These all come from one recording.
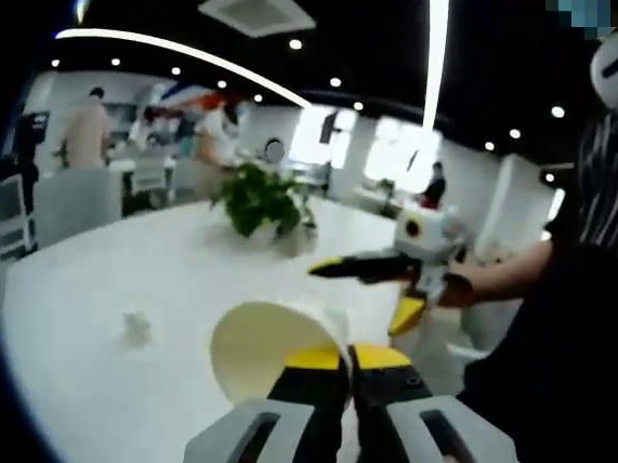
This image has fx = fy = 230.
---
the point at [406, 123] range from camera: 17 feet
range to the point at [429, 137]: 16 feet
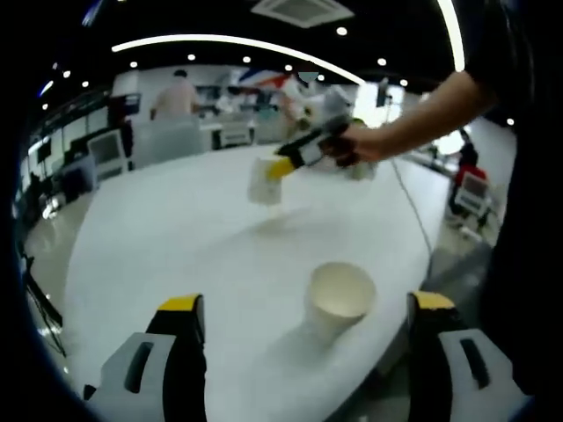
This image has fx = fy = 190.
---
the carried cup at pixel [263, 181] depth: 1 foot
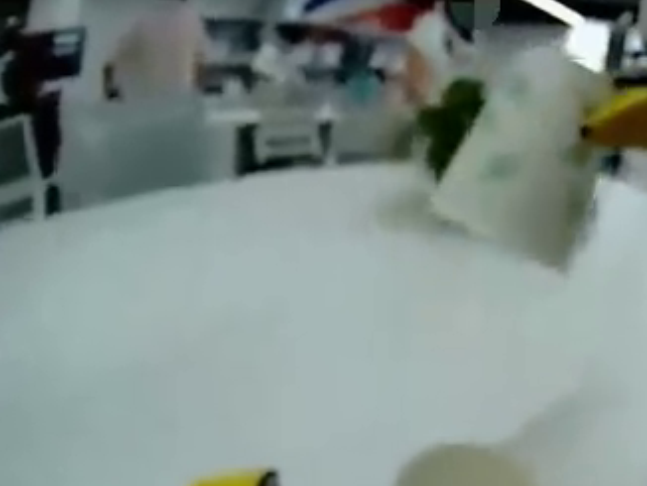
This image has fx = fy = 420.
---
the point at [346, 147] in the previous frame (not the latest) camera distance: 1 foot
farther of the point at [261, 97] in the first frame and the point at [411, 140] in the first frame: the point at [261, 97] in the first frame
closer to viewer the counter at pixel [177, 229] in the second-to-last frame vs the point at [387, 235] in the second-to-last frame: the counter at pixel [177, 229] in the second-to-last frame
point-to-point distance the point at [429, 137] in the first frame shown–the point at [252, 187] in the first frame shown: 18 feet
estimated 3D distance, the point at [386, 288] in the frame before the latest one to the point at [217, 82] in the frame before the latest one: 18 feet
